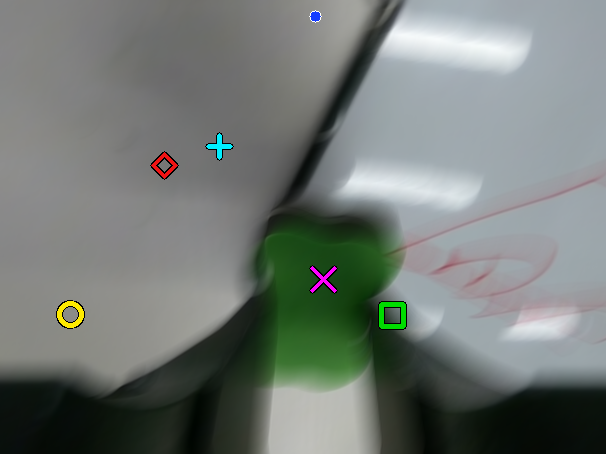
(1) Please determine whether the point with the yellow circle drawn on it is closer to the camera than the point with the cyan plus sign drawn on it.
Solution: Nope
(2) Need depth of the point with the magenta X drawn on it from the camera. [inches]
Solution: 5.4 inches
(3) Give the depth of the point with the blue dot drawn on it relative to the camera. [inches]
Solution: 5.9 inches
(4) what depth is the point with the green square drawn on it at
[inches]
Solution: 4.5 inches
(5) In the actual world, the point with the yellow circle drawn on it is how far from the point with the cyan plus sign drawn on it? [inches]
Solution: 4.5 inches
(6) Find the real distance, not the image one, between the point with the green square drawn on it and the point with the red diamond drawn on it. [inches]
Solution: 4.3 inches
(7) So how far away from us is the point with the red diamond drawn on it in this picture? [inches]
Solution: 6.8 inches
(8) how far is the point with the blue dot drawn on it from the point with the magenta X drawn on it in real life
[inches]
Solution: 3.5 inches
